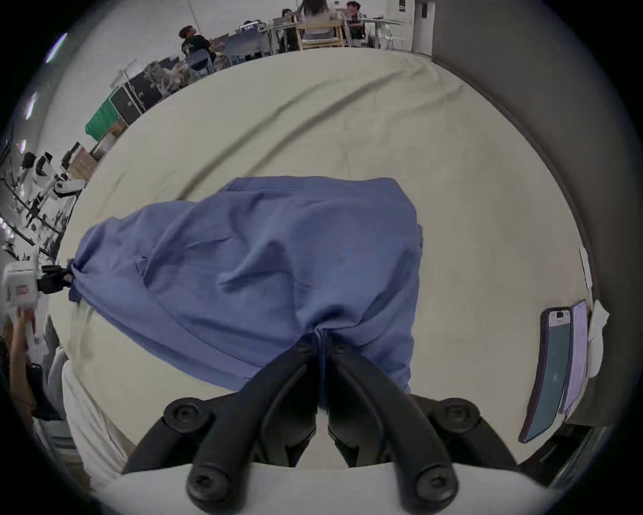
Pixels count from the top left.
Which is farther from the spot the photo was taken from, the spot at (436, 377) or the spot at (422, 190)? The spot at (422, 190).
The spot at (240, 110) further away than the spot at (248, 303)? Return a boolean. True
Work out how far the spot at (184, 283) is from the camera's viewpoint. Around 0.14m.
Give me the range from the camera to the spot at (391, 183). Around 0.17m.
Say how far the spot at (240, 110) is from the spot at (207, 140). Around 0.10m.
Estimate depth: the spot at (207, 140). Around 0.25m.
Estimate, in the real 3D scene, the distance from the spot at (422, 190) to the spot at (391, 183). Around 0.03m.
